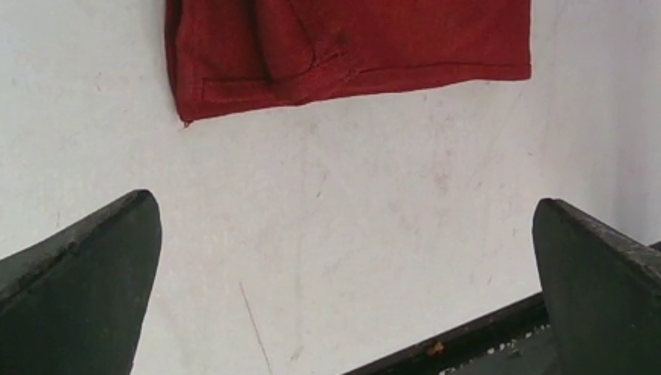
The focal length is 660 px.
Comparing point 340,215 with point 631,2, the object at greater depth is point 631,2.
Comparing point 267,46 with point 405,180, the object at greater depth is point 405,180.
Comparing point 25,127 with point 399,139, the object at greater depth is point 399,139.
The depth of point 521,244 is 49 cm.
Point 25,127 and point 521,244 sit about 36 cm from each other.
